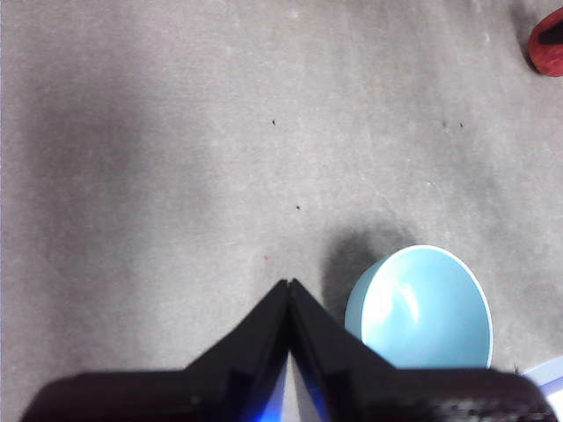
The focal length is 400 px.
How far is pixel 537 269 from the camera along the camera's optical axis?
430 mm

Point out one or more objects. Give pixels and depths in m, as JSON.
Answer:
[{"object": "bowl", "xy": [420, 308], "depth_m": 0.348}]

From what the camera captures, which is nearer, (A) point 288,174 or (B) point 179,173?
(B) point 179,173

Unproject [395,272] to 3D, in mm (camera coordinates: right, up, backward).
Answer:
(93, -53, -346)

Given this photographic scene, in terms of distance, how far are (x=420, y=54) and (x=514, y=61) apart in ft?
0.49

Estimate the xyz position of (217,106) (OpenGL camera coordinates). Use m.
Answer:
(-0.055, 0.082, -0.311)

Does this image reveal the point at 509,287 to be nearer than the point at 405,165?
No

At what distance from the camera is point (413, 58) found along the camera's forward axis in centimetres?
41.2

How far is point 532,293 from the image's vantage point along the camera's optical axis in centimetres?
42.1

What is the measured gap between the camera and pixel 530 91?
19.07 inches

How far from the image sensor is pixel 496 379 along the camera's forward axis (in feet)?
0.18

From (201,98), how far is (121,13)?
0.08m

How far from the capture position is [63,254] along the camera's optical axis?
24.9cm

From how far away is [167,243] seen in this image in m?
0.28

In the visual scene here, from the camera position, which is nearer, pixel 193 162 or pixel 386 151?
pixel 193 162

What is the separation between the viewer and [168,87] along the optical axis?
298mm

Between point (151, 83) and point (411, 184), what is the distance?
243 mm

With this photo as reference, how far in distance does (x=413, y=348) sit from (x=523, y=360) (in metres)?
0.15
